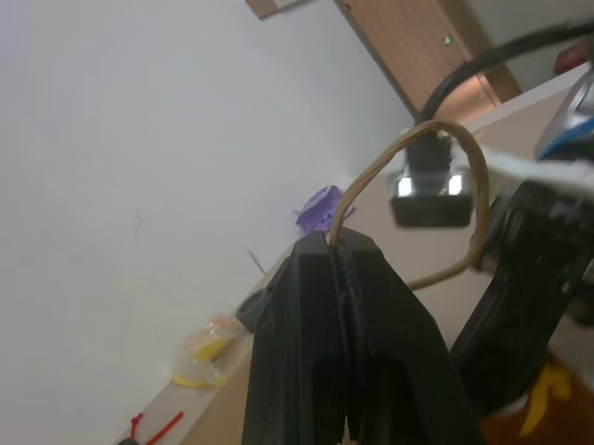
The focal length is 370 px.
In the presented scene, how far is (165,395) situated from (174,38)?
30.87 inches

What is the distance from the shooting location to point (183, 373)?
1.972ft

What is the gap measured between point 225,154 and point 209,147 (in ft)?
0.137

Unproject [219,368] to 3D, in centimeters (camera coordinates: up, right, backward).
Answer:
(-21.8, -12.3, -55.2)

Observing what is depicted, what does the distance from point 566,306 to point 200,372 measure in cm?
52.1

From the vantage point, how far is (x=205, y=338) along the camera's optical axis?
1.858 feet

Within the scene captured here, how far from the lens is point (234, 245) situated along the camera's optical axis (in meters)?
0.832

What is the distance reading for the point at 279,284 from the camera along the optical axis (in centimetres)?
7.7

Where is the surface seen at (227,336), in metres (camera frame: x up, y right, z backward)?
(-0.175, -0.114, -0.574)

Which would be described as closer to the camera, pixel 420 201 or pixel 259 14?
pixel 420 201

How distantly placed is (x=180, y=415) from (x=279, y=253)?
43.2 cm

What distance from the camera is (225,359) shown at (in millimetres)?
571

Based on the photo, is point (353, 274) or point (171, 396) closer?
point (353, 274)

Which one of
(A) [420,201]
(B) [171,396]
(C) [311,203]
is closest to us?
(A) [420,201]

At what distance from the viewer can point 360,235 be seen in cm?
8.6

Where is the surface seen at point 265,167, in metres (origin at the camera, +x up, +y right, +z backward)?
(0.145, -0.087, -0.924)

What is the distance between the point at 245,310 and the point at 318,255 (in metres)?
0.574

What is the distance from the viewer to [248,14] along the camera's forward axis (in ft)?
3.308

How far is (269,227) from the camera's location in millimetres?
893

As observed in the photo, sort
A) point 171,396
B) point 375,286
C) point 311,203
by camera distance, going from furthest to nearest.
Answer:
point 311,203 > point 171,396 > point 375,286

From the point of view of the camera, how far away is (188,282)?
2.492 ft

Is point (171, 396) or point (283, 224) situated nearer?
point (171, 396)
